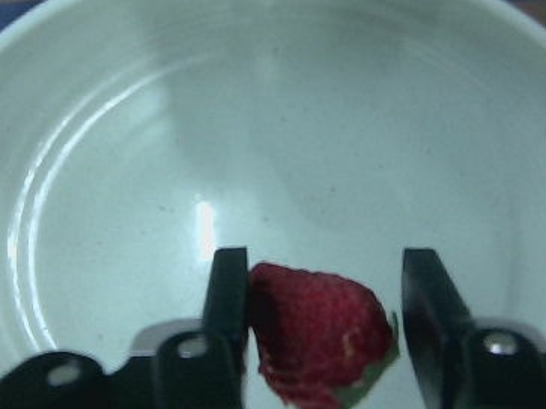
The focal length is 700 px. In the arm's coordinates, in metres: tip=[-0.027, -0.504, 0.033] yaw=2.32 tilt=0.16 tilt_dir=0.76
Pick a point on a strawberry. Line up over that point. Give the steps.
Strawberry: pixel (319, 324)
Spot straight below the gripper: (327, 288)
Offset right in the image ≈ -0.003 m
Offset up in the image ≈ 0.004 m
Image right, in the arm's axes = (cos(yaw), sin(yaw)) = (cos(2.32), sin(2.32)) = (-0.681, 0.732)
Image up, in the arm's axes = (-sin(yaw), cos(yaw)) = (-0.732, -0.681)
Move = offset right × image right + offset up × image up = -0.003 × (-0.681, 0.732) + 0.004 × (-0.732, -0.681) = (-0.001, -0.005) m
New position = tip + move = (-0.027, -0.504) + (-0.001, -0.005) = (-0.028, -0.509) m
Length of the move = √((-0.001)² + (-0.005)²) = 0.005 m
Lined up already (within 0.02 m)? 0.005 < 0.02, so yes
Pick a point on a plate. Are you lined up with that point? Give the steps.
Plate: pixel (319, 106)
Spot straight below the gripper: (327, 288)
Offset right in the image ≈ -0.001 m
Offset up in the image ≈ 0.034 m
Image right, in the arm's axes = (cos(yaw), sin(yaw)) = (cos(2.32), sin(2.32)) = (-0.681, 0.732)
Image up, in the arm's axes = (-sin(yaw), cos(yaw)) = (-0.732, -0.681)
Move = offset right × image right + offset up × image up = -0.001 × (-0.681, 0.732) + 0.034 × (-0.732, -0.681) = (-0.024, -0.024) m
New position = tip + move = (-0.027, -0.504) + (-0.024, -0.024) = (-0.051, -0.528) m
Length of the move = √((-0.024)² + (-0.024)²) = 0.034 m
Lined up (within 0.02 m)? 0.034 ≥ 0.02, so no
